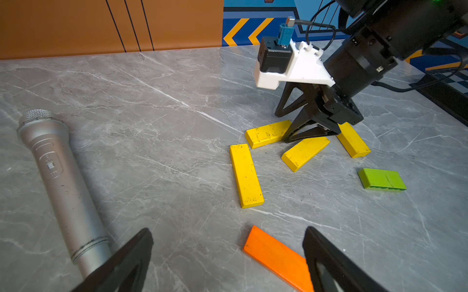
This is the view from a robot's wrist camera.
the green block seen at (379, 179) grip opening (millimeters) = 33
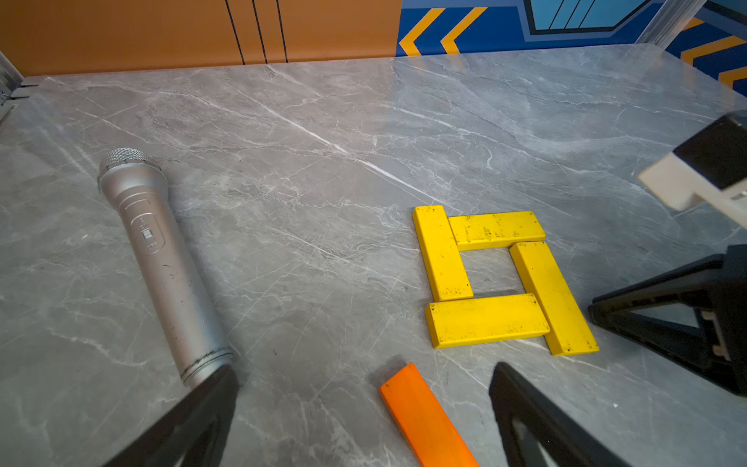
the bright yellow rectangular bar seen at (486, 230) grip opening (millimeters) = 33
